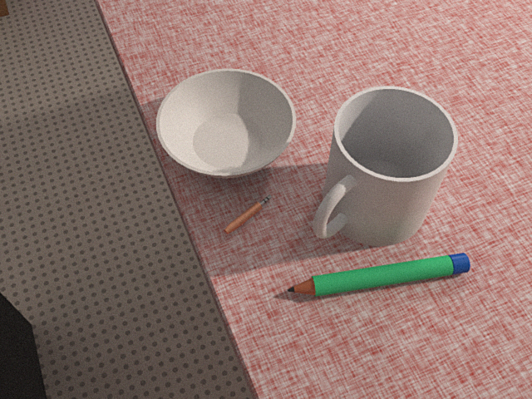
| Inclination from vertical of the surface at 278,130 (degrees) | 43 |
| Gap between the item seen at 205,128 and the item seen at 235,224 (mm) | 23 |
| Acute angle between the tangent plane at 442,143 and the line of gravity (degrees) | 0 |
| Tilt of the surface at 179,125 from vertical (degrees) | 44 |
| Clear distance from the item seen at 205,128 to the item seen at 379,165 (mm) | 38 |
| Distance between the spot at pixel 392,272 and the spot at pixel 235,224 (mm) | 133 |
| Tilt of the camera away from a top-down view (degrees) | 33 |
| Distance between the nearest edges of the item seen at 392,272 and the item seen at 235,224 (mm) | 70 |
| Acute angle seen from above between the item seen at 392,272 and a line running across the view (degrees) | 10 |
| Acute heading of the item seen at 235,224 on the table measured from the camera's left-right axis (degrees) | 44 |
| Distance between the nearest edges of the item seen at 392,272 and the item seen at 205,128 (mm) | 99 |
